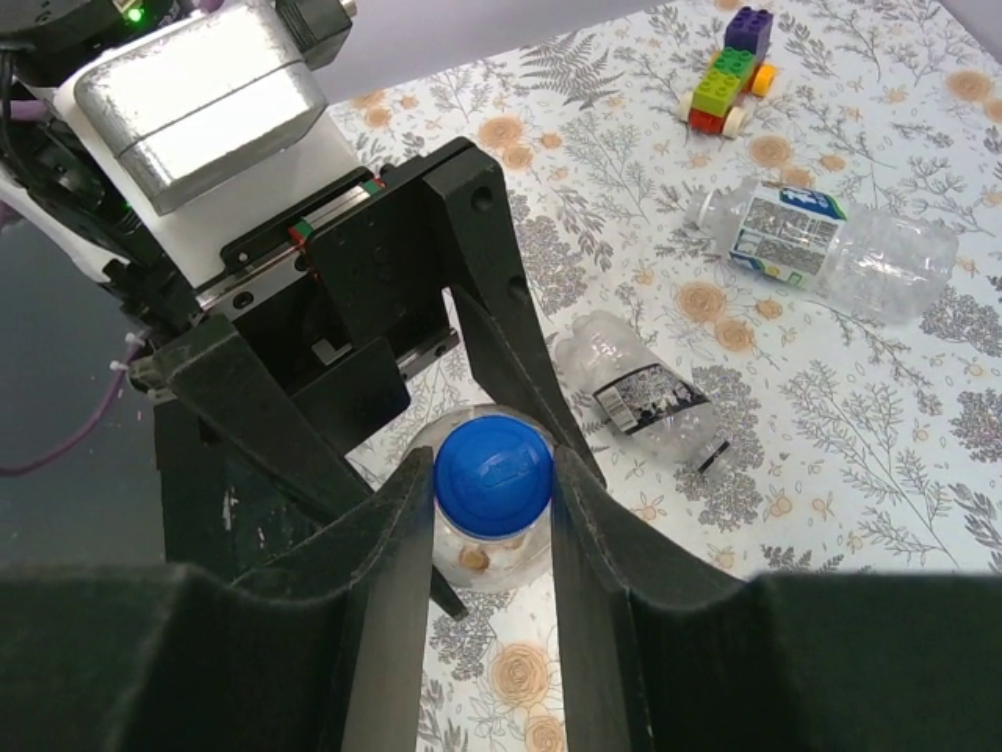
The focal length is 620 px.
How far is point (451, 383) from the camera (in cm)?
52.0
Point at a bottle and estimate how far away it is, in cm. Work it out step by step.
Pixel: (882, 265)
Edge pixels: (689, 211), (945, 284)
Size in pixels = sqrt((945 - 689)^2 + (284 - 211)^2) = 266 px
Actual size: about 21.0 cm
Distance = focal length * actual size / size in pixels = 620 * 21.0 / 266 = 48.9 cm
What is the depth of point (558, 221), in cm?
57.6
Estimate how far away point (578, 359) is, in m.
0.512
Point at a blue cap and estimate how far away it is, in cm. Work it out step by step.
Pixel: (495, 461)
Edge pixels: (493, 415), (493, 538)
Size in pixels = 538 - 415 = 123 px
Actual size: about 2.9 cm
Distance = focal length * actual size / size in pixels = 620 * 2.9 / 123 = 14.6 cm
